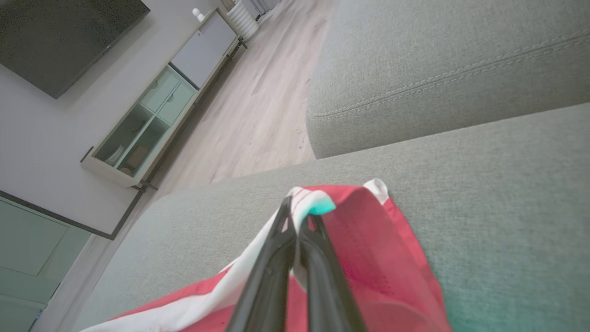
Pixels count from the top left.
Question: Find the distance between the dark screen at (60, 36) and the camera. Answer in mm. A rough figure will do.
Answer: 1562

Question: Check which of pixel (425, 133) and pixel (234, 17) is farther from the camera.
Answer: pixel (234, 17)

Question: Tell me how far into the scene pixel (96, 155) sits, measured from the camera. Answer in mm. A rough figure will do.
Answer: 1677

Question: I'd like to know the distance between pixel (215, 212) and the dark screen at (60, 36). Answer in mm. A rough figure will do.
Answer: 2365

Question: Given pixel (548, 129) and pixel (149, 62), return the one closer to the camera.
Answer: pixel (548, 129)

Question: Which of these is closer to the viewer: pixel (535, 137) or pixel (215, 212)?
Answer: pixel (535, 137)

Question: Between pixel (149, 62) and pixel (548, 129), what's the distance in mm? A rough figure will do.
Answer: 2711

